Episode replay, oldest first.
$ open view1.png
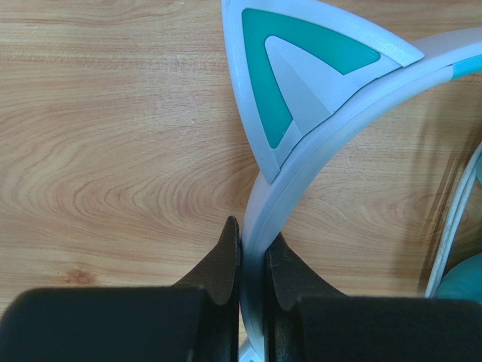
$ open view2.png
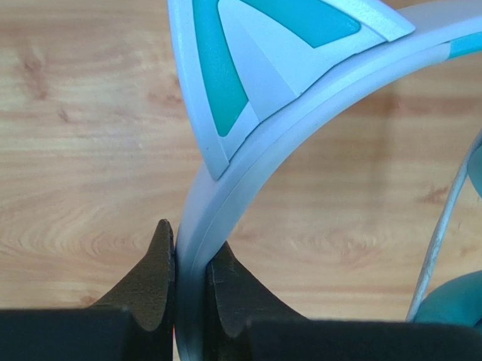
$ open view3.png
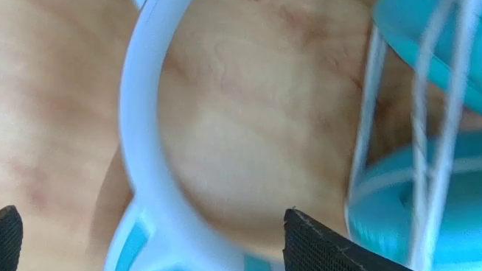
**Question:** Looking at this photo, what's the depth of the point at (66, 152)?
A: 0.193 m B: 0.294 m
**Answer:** A: 0.193 m

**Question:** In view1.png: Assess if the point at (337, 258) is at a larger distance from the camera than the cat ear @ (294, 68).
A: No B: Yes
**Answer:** B: Yes

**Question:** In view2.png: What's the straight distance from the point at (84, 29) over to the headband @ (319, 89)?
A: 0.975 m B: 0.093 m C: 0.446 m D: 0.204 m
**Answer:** D: 0.204 m

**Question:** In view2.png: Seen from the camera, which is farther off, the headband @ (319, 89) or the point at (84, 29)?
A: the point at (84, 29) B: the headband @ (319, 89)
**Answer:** A: the point at (84, 29)

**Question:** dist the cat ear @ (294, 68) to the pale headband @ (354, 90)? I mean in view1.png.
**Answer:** 0.017 m

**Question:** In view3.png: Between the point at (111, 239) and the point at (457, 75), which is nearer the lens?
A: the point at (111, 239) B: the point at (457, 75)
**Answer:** B: the point at (457, 75)

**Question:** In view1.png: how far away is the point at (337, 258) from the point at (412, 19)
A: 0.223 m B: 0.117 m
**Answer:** B: 0.117 m

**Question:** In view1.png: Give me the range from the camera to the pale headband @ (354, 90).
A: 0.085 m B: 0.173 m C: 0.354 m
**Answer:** A: 0.085 m

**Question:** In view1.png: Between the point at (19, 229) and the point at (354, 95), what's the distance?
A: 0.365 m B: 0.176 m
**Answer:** B: 0.176 m

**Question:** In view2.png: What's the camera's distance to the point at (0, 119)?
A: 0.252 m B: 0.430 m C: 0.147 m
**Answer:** A: 0.252 m

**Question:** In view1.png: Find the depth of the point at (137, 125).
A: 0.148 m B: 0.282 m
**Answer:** A: 0.148 m

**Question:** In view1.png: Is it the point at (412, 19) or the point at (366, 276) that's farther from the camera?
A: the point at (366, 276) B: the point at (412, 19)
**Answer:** A: the point at (366, 276)

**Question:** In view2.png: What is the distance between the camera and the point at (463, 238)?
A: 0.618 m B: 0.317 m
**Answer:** B: 0.317 m

